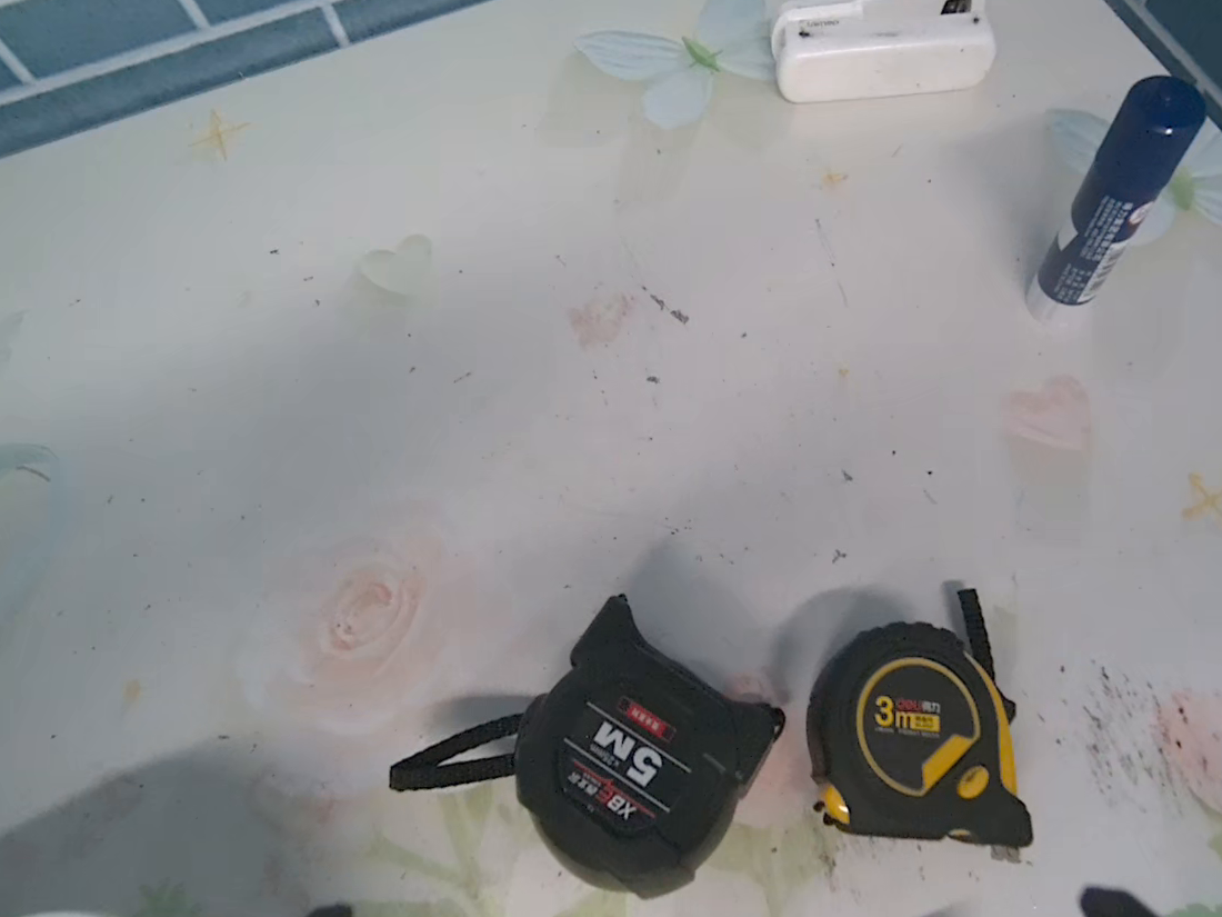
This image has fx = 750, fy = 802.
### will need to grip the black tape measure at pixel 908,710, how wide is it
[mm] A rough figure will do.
63mm

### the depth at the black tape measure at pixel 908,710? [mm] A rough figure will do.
234mm

